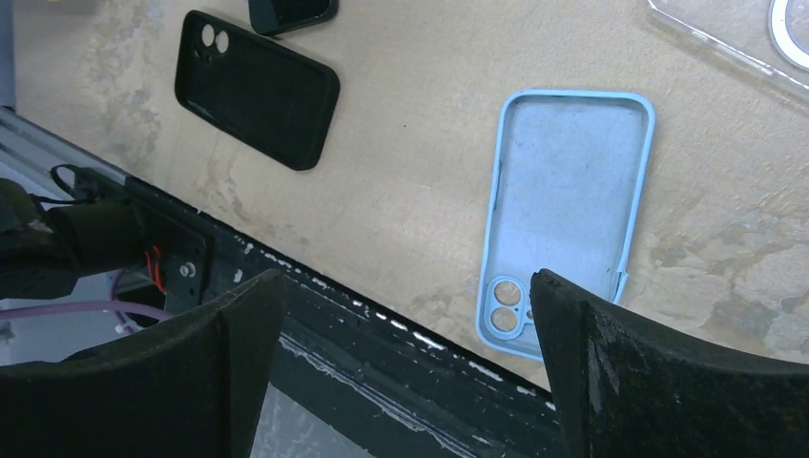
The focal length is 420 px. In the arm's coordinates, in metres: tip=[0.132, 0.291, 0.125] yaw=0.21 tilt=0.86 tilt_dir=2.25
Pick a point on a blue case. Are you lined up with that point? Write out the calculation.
Blue case: pixel (574, 135)
Going straight down, the gripper lands at: (498, 235)
Gap right in the image ≈ 0.040 m
Gap up in the image ≈ 0.057 m
Image right, in the arm's axes = (cos(yaw), sin(yaw)) = (cos(0.21), sin(0.21)) = (0.978, 0.208)
Image up, in the arm's axes = (-sin(yaw), cos(yaw)) = (-0.208, 0.978)
Move = gap right · image right + gap up · image up = 0.040 · (0.978, 0.208) + 0.057 · (-0.208, 0.978) = (0.027, 0.064) m
New position = tip + move = (0.132, 0.291) + (0.027, 0.064) = (0.159, 0.355) m
Length of the move = √(0.027² + 0.064²) = 0.069 m
Lined up (within 0.02 m)? 0.069 ≥ 0.02, so no
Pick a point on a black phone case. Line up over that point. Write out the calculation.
Black phone case: pixel (254, 88)
Going straight down, the gripper lands at: (498, 235)
Gap right in the image ≈ -0.184 m
Gap up in the image ≈ 0.100 m
Image right, in the arm's axes = (cos(yaw), sin(yaw)) = (cos(0.21), sin(0.21)) = (0.978, 0.208)
Image up, in the arm's axes = (-sin(yaw), cos(yaw)) = (-0.208, 0.978)
Move = gap right · image right + gap up · image up = -0.184 · (0.978, 0.208) + 0.100 · (-0.208, 0.978) = (-0.201, 0.060) m
New position = tip + move = (0.132, 0.291) + (-0.201, 0.060) = (-0.069, 0.351) m
Length of the move = √((-0.201)² + 0.060²) = 0.210 m
Already lined up (within 0.02 m)? 0.210 ≥ 0.02, so no
